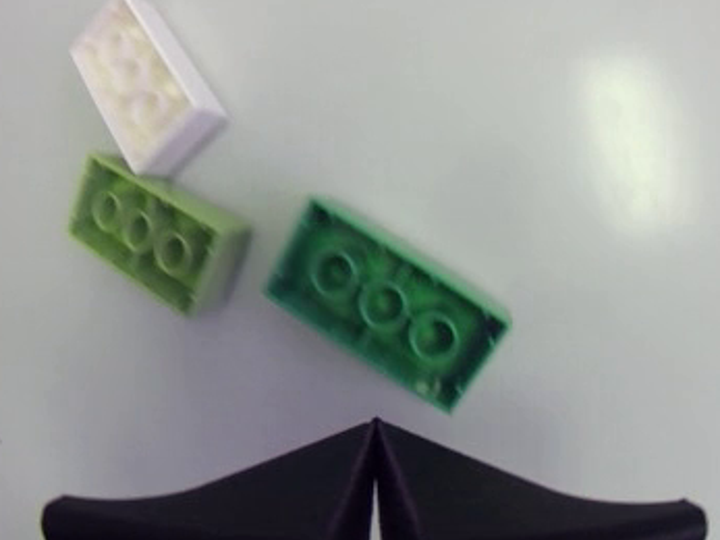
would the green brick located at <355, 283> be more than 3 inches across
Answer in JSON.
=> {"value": false}
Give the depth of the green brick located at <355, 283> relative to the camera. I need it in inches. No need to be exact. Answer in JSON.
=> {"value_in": 5}
